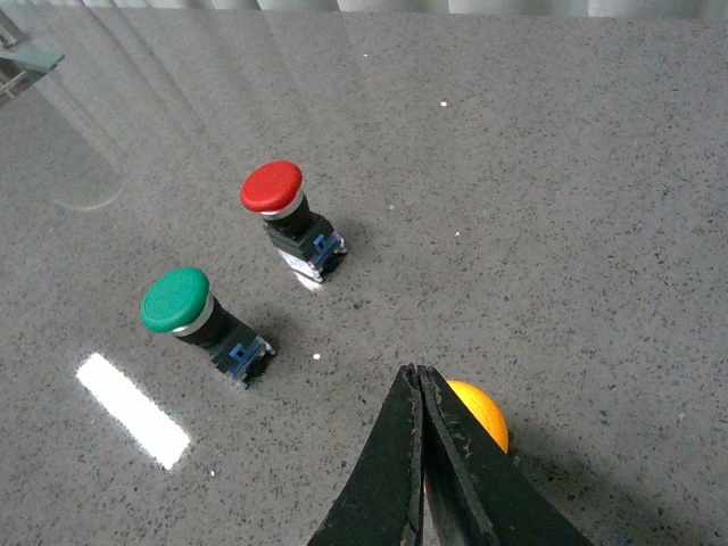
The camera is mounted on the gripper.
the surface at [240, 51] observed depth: 60 cm
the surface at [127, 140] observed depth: 54 cm
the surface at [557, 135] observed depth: 34 cm
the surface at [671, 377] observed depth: 22 cm
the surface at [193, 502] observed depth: 25 cm
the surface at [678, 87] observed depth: 33 cm
